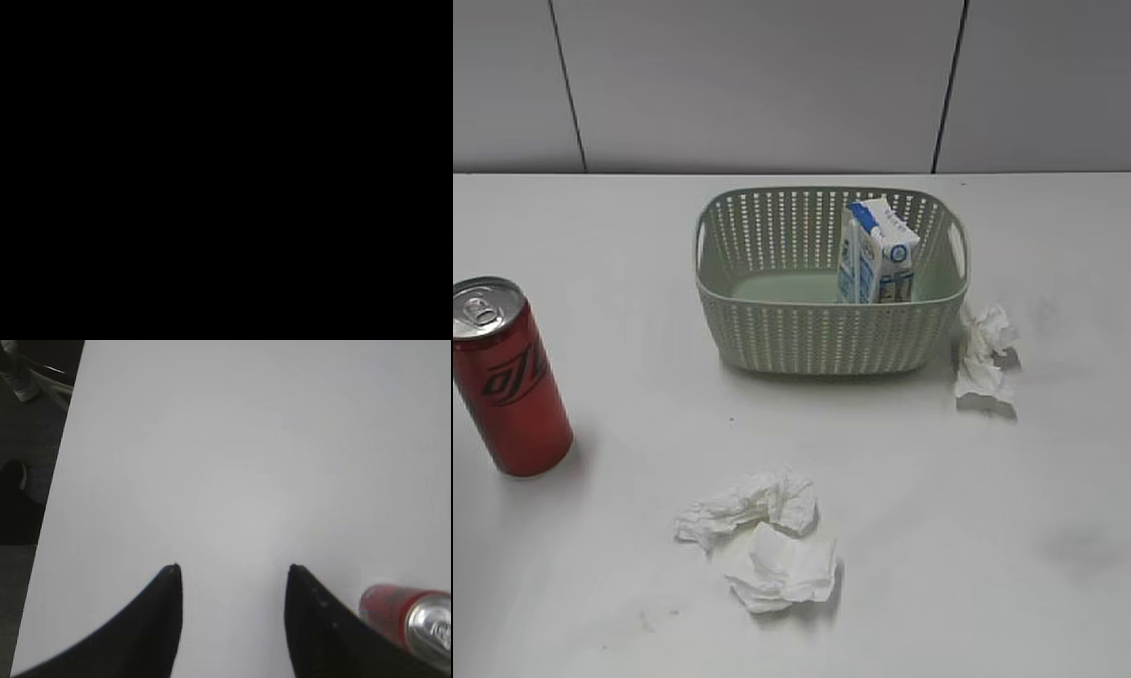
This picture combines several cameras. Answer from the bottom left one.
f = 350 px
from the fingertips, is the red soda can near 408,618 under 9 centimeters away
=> no
